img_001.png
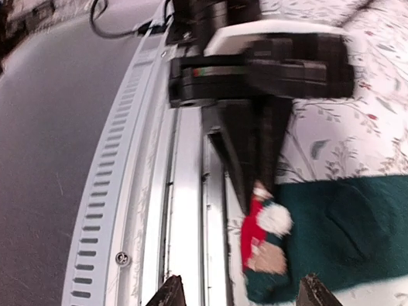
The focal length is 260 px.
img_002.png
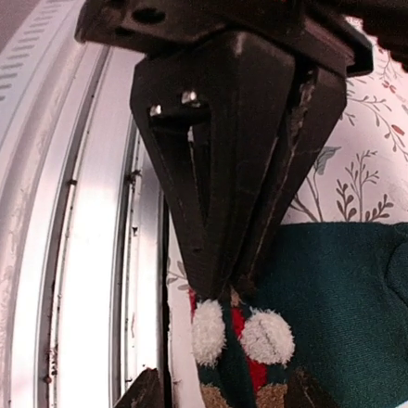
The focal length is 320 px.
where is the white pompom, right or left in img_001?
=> right
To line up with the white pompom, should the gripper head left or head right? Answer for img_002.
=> right
